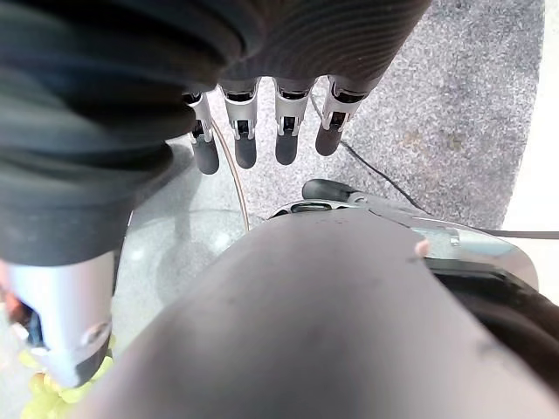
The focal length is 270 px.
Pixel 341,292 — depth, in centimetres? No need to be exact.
9 cm
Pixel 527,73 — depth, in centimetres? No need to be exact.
56 cm
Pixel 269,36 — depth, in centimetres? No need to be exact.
7 cm
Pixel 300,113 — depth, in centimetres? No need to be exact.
15 cm
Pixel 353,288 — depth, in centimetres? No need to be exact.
9 cm
